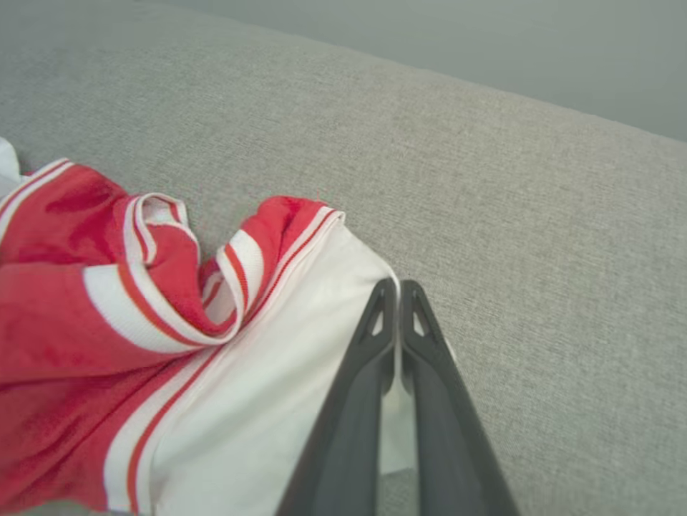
Is the spot at x=134, y=135 more in the foreground than the spot at x=13, y=32? True or false?
true
Is the spot at x=201, y=372 more in the foreground than the spot at x=640, y=170? True or false?
true
Is the spot at x=117, y=60 more in the foreground than the spot at x=331, y=283? True or false?
false
How far into the scene is the spot at x=369, y=263, counting from the camera (inches)?
6.1 inches
Judging from the image, how far is the spot at x=117, y=60 from the spot at x=331, y=283 (inches)?
10.6 inches
For the log: distance between the spot at x=640, y=170 and the spot at x=13, y=32 (inches)?
20.2 inches
What's the length of the vector from the spot at x=134, y=135 to the spot at x=201, y=372 (inches)?
6.9 inches
